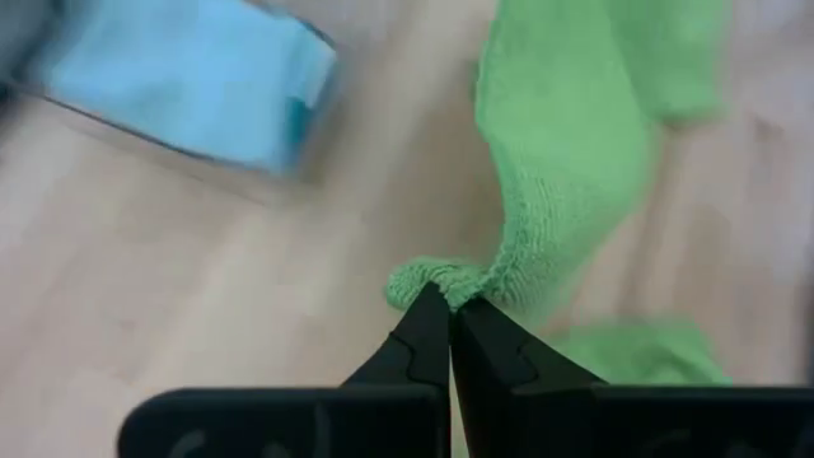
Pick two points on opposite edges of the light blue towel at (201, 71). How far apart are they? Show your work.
True size: about 18.0 cm
Endpoints: (67, 31), (314, 106)
Size in pixels = sqrt((314 - 67)^2 + (106 - 31)^2) = 258 px
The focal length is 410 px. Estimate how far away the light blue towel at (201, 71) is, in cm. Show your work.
Distance from the camera = focal length * true size / size in pixels = 410 * 18.0 / 258 = 28.6 cm
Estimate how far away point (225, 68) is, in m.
0.304
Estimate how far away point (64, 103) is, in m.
0.294
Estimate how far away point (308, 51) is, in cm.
30.0
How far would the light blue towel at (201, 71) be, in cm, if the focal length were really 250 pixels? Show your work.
Distance from the camera = focal length * true size / size in pixels = 250 * 18.0 / 258 = 17.4 cm
